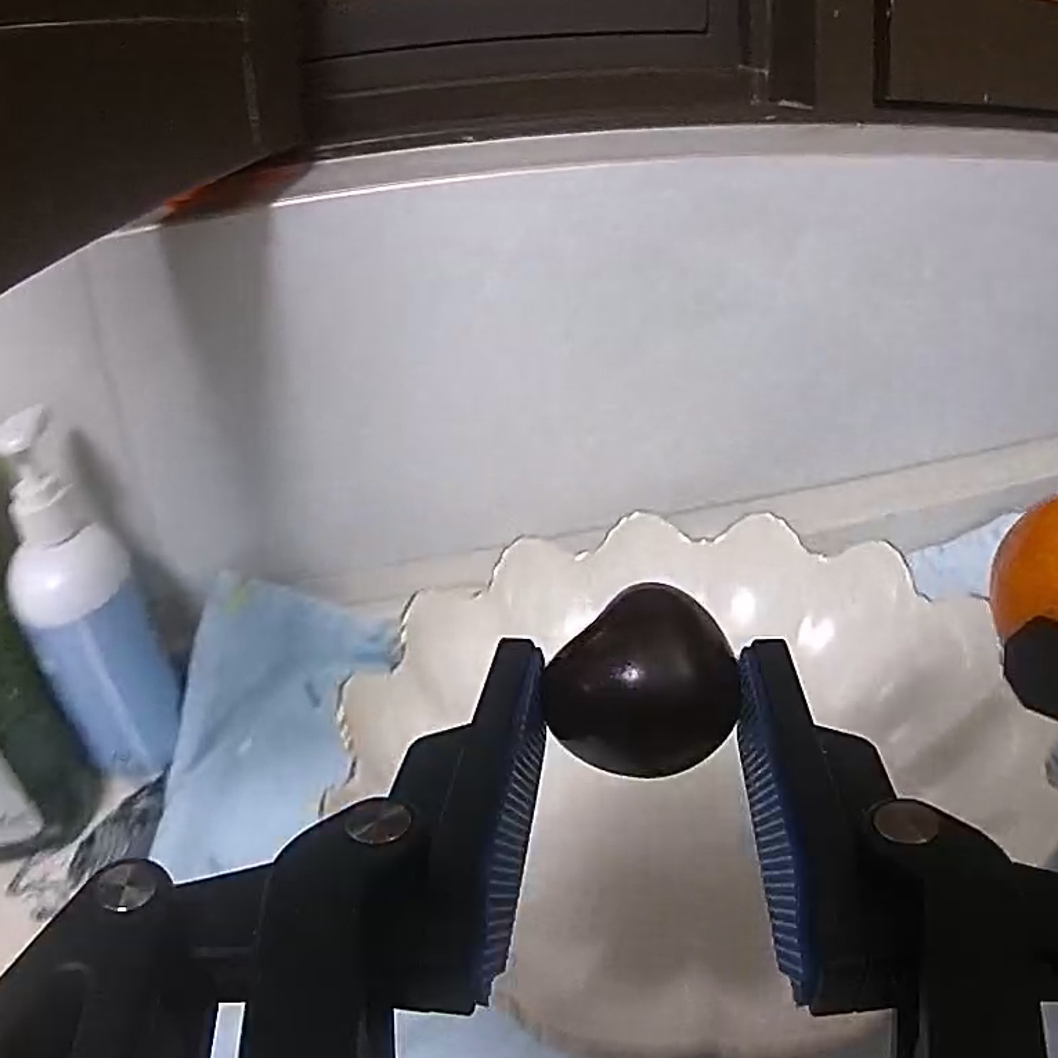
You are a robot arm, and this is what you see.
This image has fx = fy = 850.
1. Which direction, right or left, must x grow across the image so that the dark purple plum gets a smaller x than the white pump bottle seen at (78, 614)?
left
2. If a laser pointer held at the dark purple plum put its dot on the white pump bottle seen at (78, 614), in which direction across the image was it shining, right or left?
left
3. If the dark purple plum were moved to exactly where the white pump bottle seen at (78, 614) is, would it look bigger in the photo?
no
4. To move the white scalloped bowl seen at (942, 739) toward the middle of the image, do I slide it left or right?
left
